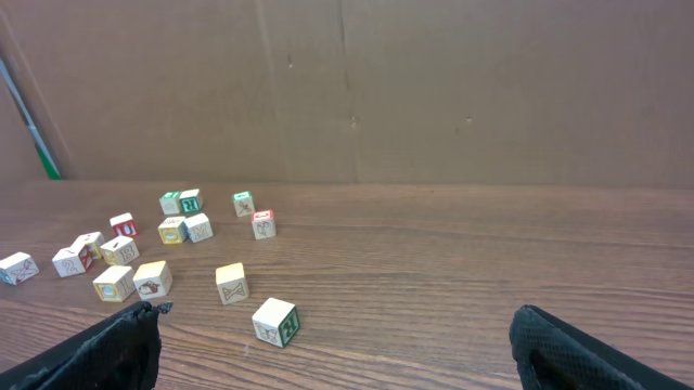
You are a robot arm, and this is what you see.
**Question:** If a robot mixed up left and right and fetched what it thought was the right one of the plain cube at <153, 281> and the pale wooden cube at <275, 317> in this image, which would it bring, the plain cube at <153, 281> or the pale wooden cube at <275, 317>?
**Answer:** The plain cube.

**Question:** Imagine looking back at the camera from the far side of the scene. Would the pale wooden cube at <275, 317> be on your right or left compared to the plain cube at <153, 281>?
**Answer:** Left.

